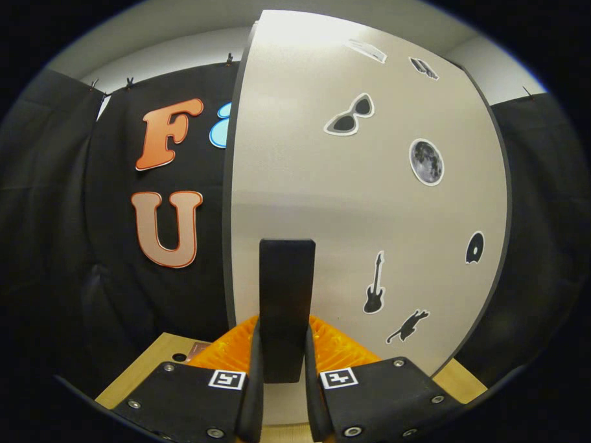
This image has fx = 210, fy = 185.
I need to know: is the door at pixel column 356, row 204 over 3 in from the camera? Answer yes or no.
Yes
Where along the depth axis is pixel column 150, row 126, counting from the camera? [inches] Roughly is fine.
It's about 24 in away.
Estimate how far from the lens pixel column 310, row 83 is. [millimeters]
It's 154 mm away.
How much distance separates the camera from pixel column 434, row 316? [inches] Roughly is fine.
About 7 in from the camera.
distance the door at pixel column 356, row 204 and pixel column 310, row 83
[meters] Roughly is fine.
Roughly 0.14 m in a straight line.
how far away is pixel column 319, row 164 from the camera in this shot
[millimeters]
It's about 160 mm away.
